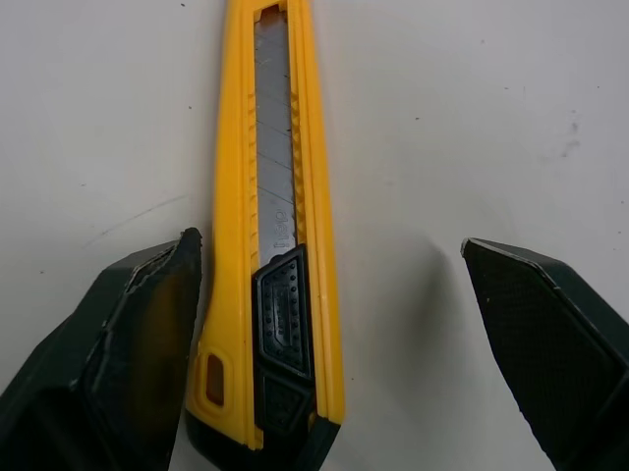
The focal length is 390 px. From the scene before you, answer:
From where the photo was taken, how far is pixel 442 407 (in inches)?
3.66

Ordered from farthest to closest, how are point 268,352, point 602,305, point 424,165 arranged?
point 424,165
point 268,352
point 602,305

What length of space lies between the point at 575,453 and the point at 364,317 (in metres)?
0.049

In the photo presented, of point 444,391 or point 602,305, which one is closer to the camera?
point 602,305

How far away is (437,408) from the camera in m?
0.093

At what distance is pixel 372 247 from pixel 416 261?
12 millimetres

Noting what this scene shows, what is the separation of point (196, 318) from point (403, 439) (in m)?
0.057

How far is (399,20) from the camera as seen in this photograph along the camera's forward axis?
0.418 feet

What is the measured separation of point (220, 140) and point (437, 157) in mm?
63

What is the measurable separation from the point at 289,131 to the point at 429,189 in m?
0.043

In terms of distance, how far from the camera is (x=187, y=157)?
4.20 inches

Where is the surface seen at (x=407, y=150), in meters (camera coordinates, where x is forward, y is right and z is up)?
(0.114, 0.027, 0.025)

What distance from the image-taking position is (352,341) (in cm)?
9.6

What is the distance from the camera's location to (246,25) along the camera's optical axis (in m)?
0.112

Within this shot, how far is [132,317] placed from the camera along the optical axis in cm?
6.3

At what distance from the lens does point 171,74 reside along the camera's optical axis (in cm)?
11.5

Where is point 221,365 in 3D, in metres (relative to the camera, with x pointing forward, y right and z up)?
(0.084, -0.020, -0.029)

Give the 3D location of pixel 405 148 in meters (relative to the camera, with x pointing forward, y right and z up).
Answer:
(0.114, 0.027, 0.025)

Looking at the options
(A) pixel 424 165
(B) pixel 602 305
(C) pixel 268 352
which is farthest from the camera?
(A) pixel 424 165

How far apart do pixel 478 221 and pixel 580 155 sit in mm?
41

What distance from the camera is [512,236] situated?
0.108 metres

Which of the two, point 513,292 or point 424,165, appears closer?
point 513,292

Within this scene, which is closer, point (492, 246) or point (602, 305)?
point (602, 305)
